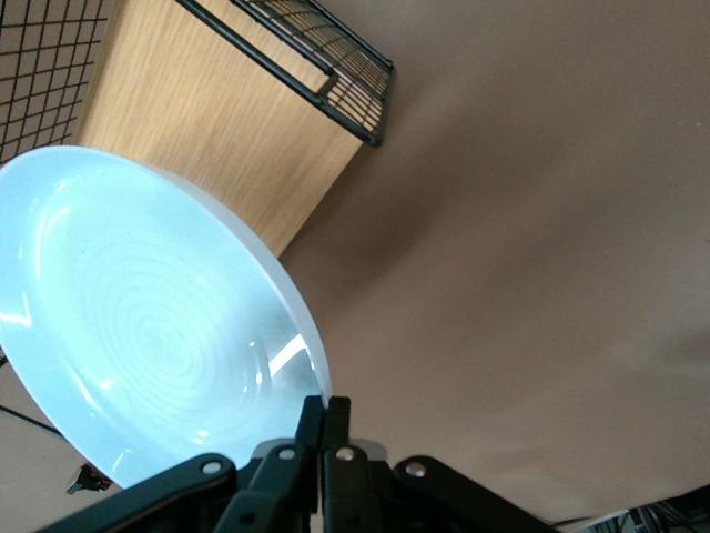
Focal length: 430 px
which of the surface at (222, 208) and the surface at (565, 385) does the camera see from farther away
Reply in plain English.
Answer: Comparing the surface at (222, 208) with the surface at (565, 385), the object at greater depth is the surface at (565, 385).
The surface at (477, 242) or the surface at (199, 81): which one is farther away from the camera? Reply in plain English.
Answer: Of the two, the surface at (477, 242) and the surface at (199, 81), the farther is the surface at (477, 242).
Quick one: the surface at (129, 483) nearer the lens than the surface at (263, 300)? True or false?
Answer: false
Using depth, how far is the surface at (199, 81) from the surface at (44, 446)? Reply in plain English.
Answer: Straight-line distance, the surface at (199, 81) to the surface at (44, 446): 81.2 cm.
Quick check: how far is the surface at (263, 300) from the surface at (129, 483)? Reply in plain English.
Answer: A straight line from the surface at (263, 300) to the surface at (129, 483) would be 13.3 cm long.
